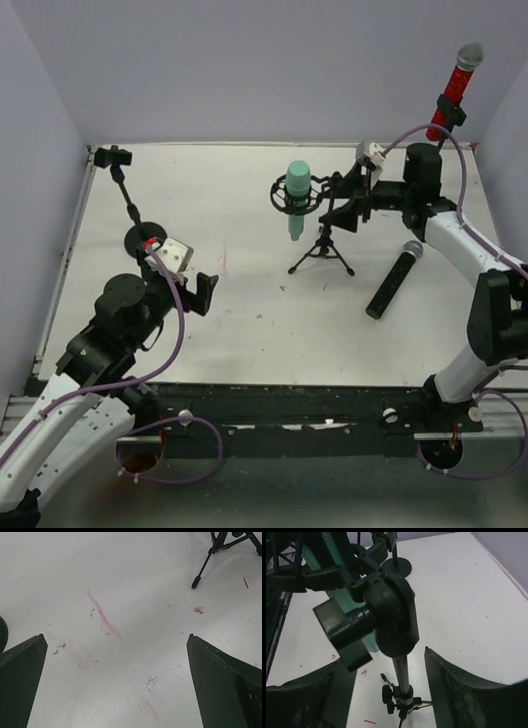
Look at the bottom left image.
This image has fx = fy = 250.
So how far away from us is the table at pixel (103,617) in this picture (inches)?
roughly 16.5 in
From the camera's point of view, is the spot at (217,678) or the spot at (120,679) farther away?
the spot at (120,679)
Find the distance between the spot at (168,540) and the camera. Measure in inches.
roughly 19.0 in
